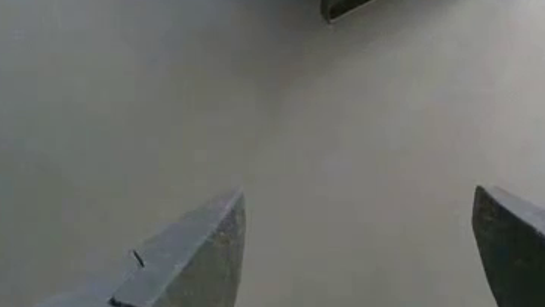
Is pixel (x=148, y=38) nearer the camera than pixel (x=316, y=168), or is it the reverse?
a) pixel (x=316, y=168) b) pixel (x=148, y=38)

a

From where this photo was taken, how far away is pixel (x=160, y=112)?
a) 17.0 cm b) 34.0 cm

b

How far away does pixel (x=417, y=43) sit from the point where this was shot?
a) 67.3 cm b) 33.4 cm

b

